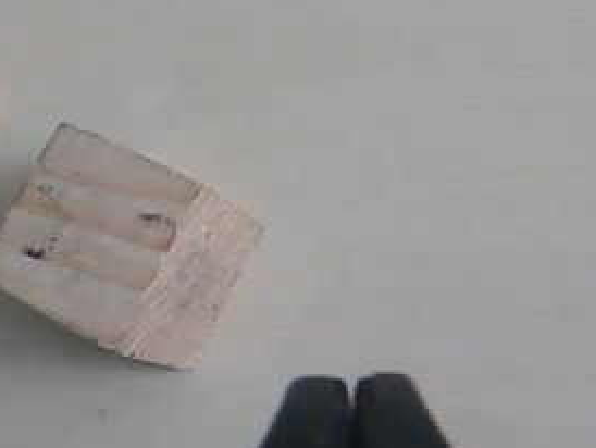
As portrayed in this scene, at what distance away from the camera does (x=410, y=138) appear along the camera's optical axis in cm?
32.4

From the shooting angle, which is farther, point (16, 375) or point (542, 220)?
point (16, 375)

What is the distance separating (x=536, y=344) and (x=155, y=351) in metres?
0.106

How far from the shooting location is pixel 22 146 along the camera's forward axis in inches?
14.46

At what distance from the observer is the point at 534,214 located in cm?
30.6

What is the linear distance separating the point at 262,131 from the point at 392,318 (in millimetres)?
74

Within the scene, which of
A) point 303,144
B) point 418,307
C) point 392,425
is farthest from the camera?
point 303,144

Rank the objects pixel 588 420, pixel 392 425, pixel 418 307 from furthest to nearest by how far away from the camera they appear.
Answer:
1. pixel 418 307
2. pixel 588 420
3. pixel 392 425

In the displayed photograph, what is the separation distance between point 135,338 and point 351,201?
7.9 cm

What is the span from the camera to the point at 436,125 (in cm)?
32.2

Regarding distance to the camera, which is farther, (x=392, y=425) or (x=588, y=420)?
(x=588, y=420)

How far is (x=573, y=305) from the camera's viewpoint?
0.297m

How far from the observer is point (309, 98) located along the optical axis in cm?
33.8

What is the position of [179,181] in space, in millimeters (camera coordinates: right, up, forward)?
(-32, 11, 289)

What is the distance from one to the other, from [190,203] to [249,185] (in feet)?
0.176

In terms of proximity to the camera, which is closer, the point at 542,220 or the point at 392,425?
the point at 392,425

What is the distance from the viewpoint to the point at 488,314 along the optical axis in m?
0.304

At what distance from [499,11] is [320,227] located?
8.6 centimetres

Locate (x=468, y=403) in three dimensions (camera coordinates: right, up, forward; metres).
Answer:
(0.048, -0.050, 0.300)

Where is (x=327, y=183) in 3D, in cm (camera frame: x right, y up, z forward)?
(0.9, 1.2, 32.9)

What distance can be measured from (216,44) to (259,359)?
0.106m

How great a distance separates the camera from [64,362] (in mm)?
345

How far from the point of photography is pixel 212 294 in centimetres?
31.9
